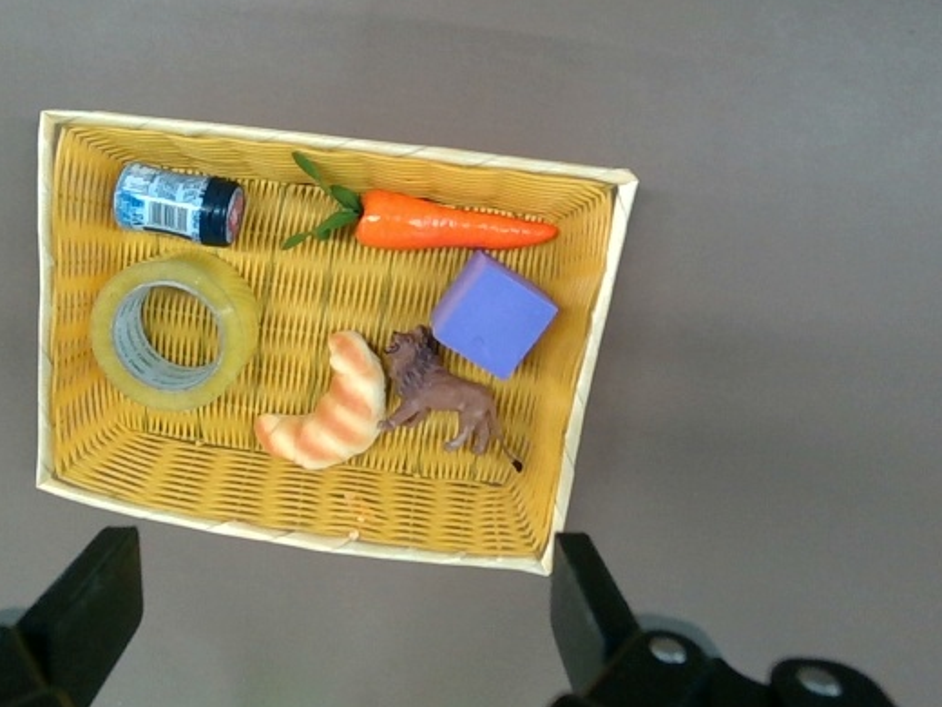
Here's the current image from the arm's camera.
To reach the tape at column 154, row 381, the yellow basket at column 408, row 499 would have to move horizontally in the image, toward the left.
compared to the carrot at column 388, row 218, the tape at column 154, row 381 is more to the left in this shot.
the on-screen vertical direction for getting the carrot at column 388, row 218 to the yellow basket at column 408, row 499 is down
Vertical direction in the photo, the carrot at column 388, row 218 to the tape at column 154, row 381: down.
